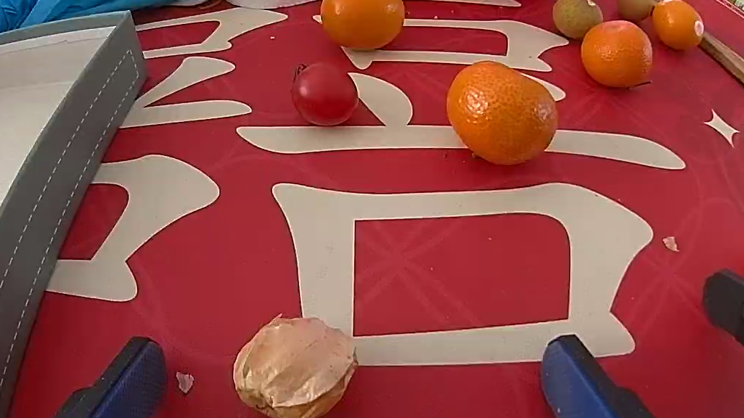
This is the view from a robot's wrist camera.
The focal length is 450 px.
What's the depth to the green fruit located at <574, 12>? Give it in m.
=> 0.192m
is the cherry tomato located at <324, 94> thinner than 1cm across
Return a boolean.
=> false
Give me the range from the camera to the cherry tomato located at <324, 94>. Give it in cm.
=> 15.1cm
